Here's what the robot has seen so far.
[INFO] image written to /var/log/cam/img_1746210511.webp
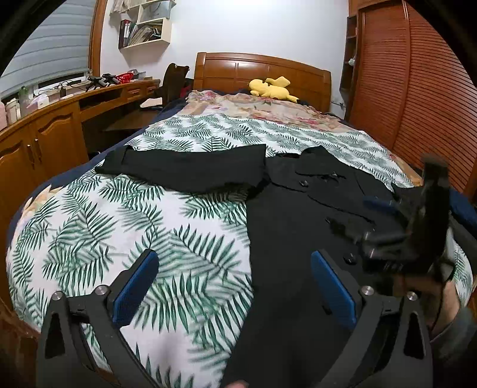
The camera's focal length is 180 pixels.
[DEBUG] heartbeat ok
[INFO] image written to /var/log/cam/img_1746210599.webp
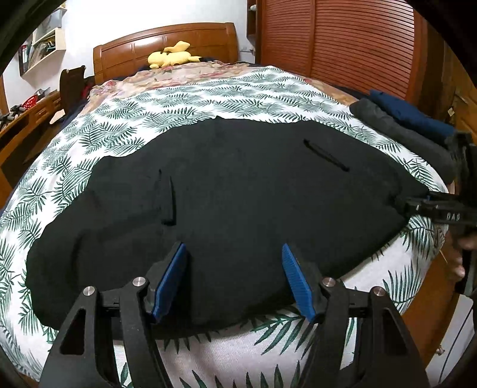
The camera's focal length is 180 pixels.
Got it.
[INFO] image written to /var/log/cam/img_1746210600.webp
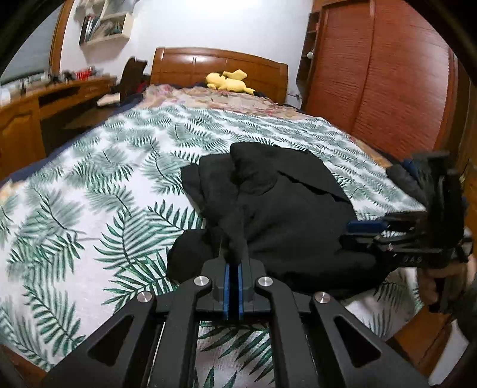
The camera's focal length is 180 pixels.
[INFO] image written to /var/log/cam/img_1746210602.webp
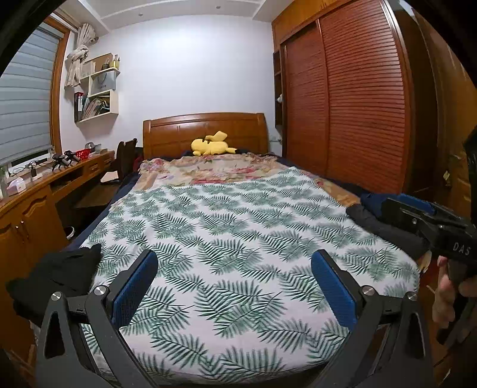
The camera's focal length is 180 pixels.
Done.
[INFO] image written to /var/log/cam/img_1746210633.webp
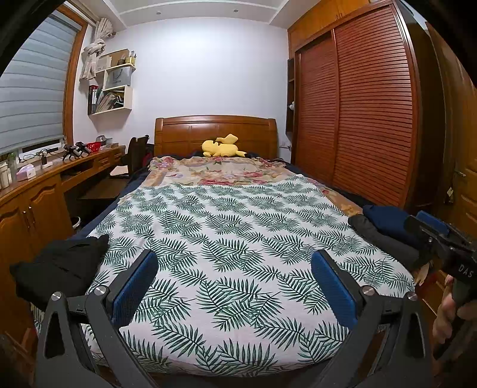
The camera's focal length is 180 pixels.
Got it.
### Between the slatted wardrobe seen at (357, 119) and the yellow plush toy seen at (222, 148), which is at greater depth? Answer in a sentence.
The yellow plush toy is farther.

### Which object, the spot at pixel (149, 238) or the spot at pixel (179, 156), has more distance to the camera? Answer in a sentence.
The spot at pixel (179, 156) is further away.

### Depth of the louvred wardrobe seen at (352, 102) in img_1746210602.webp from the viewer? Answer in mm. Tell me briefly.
About 828mm from the camera.

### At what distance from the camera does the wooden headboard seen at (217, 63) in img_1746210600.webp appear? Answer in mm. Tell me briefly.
Roughly 1400mm.

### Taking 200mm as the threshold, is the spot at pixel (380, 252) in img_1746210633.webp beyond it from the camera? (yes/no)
Yes

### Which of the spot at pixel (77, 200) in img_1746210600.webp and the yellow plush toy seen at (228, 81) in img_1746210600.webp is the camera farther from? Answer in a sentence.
The yellow plush toy seen at (228, 81) in img_1746210600.webp is deeper.

